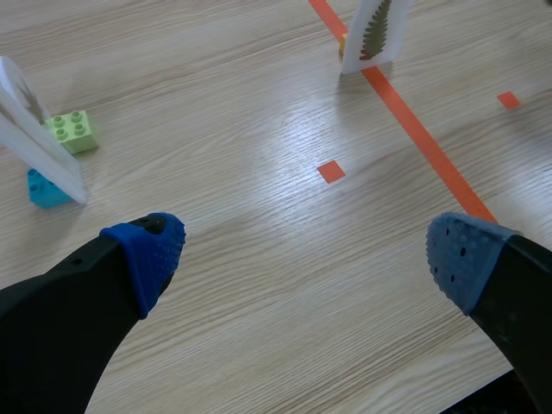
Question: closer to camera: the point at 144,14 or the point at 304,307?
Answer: point at 304,307

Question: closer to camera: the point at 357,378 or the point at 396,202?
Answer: point at 357,378

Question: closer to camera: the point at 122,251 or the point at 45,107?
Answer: point at 122,251

